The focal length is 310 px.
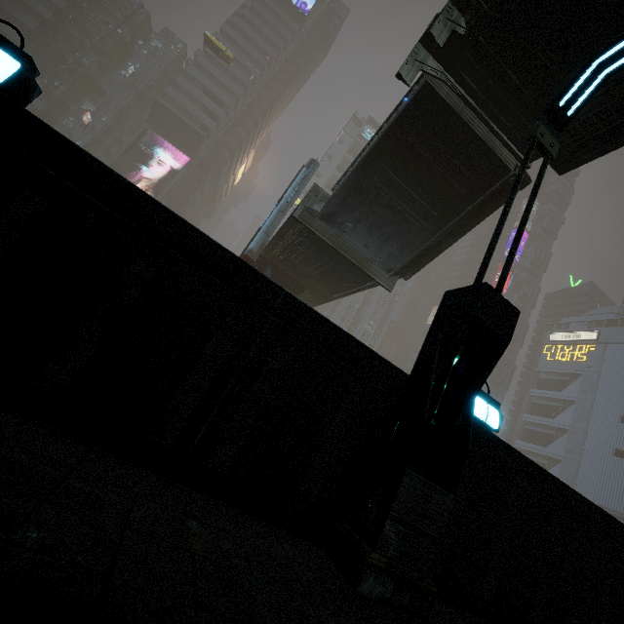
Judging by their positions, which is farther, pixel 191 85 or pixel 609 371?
pixel 609 371

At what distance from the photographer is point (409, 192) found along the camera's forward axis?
11781 mm

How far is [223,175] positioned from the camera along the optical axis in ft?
212

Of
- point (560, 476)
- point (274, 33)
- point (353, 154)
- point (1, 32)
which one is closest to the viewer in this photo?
point (1, 32)

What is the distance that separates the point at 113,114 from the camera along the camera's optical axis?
52656 millimetres

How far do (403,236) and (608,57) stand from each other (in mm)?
8836

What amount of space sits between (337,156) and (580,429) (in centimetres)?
7683

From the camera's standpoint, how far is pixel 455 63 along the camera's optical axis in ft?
30.9

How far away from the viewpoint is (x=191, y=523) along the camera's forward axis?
2.13 meters

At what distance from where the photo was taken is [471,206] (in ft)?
38.1

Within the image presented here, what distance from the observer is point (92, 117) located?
5056 centimetres

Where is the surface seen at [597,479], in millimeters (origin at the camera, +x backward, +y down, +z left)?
(-52094, 27919, -47617)

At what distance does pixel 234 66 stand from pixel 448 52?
63.3 meters

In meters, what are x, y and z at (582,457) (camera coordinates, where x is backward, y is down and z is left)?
(-55.34, 25.86, -47.99)

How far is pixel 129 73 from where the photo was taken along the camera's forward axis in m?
54.3

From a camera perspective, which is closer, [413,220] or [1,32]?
[413,220]

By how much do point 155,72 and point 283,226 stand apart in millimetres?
61330

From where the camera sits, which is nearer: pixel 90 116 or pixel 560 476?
pixel 90 116

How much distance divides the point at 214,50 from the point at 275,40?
26.7 metres

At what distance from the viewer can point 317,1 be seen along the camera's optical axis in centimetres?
6334

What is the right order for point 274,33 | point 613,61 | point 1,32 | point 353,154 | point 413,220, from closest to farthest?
point 613,61, point 413,220, point 1,32, point 274,33, point 353,154

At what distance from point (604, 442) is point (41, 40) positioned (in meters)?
113

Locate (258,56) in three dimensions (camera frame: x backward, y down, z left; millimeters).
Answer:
(-59250, -48604, 10091)
